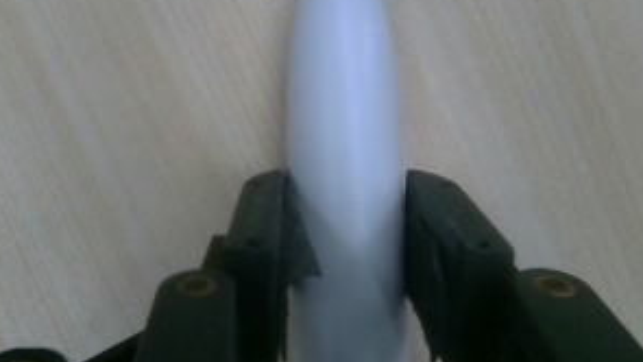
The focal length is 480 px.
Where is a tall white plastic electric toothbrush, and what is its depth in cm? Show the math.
Position in the image: (349, 358)
Edge pixels: (294, 179), (401, 174)
Size in pixels = √((401 - 294)² + (179 - 174)²) = 107 px
Actual size ≈ 2.0 cm
Distance from the camera = focal length · actual size / size in pixels = 480 · 2.0 / 107 = 9.0 cm
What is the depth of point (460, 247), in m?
0.07
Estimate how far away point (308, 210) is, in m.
0.09
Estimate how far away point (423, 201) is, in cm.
8.5
